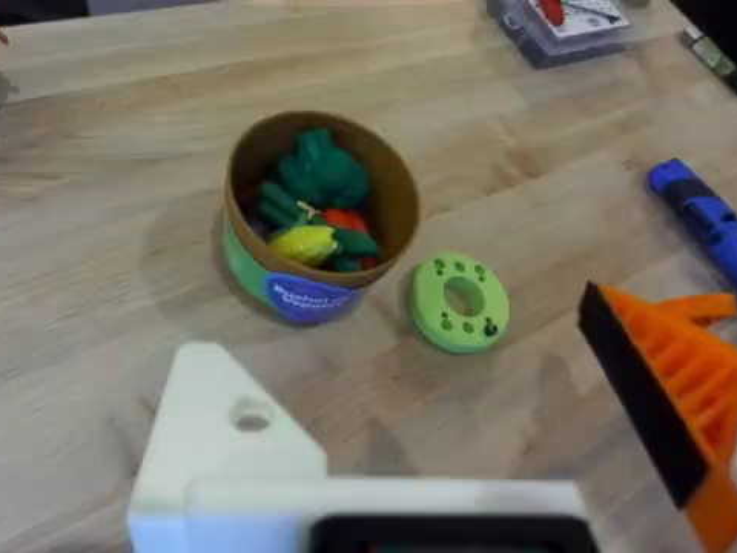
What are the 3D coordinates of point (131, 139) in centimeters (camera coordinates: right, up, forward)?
(-19.9, 11.5, 45.6)

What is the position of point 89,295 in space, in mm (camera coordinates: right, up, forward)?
(-197, -14, 381)

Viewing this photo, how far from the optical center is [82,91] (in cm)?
46.2

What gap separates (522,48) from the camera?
0.71m

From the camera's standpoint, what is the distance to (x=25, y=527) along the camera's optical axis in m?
0.30

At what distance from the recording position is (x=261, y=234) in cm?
39.2

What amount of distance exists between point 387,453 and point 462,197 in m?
0.27

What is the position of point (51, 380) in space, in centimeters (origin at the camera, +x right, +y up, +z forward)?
(-20.5, -6.7, 34.6)

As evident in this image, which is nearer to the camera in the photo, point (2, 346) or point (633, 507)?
point (2, 346)

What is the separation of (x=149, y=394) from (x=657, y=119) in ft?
2.29

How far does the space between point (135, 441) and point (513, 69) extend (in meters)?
0.59

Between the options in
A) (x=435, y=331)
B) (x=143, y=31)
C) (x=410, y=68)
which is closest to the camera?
(x=435, y=331)

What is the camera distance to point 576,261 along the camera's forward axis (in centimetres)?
56.9

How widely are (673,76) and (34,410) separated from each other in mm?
867

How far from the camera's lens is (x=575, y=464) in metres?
0.46

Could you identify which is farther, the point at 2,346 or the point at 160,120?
the point at 160,120

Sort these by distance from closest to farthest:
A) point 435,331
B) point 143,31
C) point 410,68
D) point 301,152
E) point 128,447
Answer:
point 128,447 < point 301,152 < point 435,331 < point 143,31 < point 410,68

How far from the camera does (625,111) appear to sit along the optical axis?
0.73 metres

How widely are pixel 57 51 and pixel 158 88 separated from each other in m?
0.09

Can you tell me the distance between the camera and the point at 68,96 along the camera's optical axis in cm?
45.6

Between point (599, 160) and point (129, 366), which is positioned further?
point (599, 160)

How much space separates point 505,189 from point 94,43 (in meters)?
0.42

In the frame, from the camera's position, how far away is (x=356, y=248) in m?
0.36
